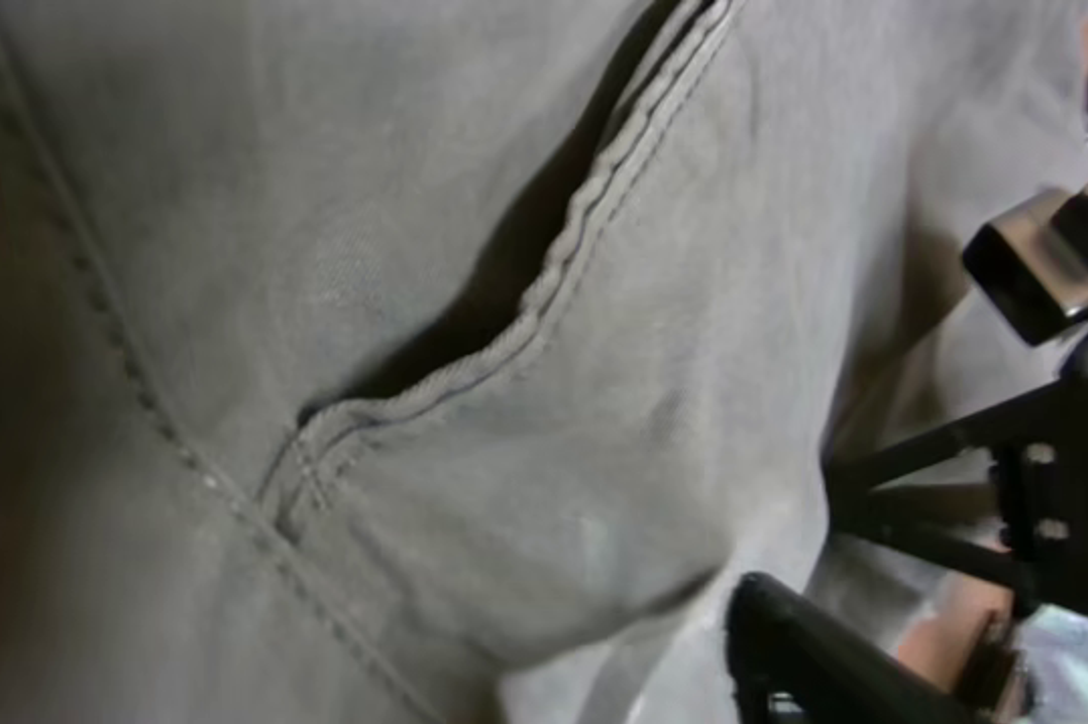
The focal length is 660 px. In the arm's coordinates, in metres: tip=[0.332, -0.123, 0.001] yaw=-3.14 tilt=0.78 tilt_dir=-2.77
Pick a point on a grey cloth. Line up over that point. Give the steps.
Grey cloth: pixel (400, 301)
Where the gripper would land: (419, 542)
Gap right in the picture: about 0.002 m
Gap up in the picture: about 0.040 m
Picture right, in the arm's axes = (cos(yaw), sin(yaw)) = (cos(-3.14), sin(-3.14)) = (-1.000, -0.002)
Picture up, in the arm's axes = (-sin(yaw), cos(yaw)) = (0.002, -1.000)
Move = gap right * picture right + gap up * picture up = 0.002 * (-1.000, -0.002) + 0.040 * (0.002, -1.000) = (-0.002, -0.040) m
New position = tip + move = (0.332, -0.123) + (-0.002, -0.040) = (0.330, -0.163) m
Length of the move = sqrt((-0.002)^2 + (-0.040)^2) = 0.040 m
Lined up to begin with (within 0.02 m)? 0.040 >= 0.02, so no
